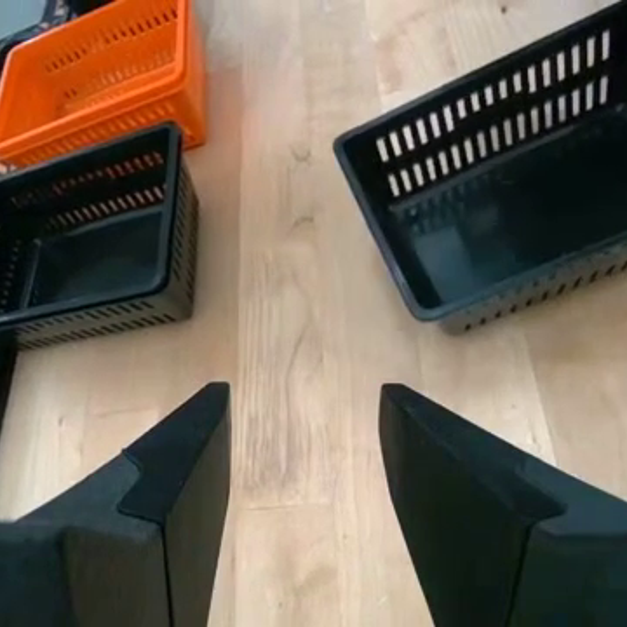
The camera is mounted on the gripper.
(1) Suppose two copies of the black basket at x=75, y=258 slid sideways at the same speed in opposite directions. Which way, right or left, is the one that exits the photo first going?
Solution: Left
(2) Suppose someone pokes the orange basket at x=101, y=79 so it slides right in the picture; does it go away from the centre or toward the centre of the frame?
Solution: Toward the centre
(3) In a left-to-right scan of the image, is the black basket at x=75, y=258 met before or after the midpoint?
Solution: Before
